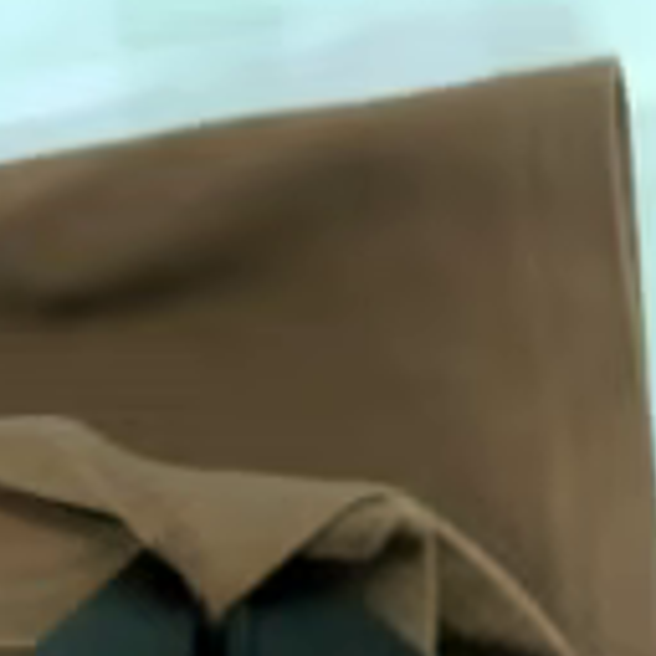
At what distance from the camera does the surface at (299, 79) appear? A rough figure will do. 25 cm
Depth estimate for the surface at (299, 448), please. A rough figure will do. 24 cm
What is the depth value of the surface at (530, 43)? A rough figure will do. 24 cm
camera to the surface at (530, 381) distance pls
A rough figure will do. 23 cm
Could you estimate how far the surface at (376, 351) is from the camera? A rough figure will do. 23 cm
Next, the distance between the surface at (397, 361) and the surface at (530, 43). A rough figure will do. 7 cm
